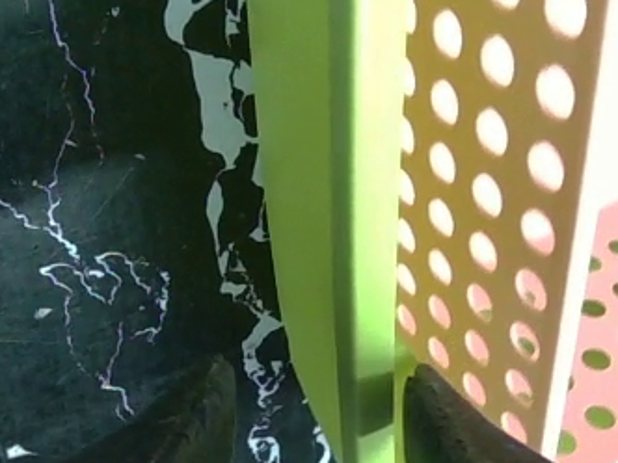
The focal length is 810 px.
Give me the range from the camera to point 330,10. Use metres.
0.106 metres
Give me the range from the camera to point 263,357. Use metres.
0.240 metres
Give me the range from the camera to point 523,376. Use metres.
0.168 metres
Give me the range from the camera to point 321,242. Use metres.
0.142 metres
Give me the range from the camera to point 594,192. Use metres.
0.140 metres
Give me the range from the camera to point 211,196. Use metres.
0.203 metres
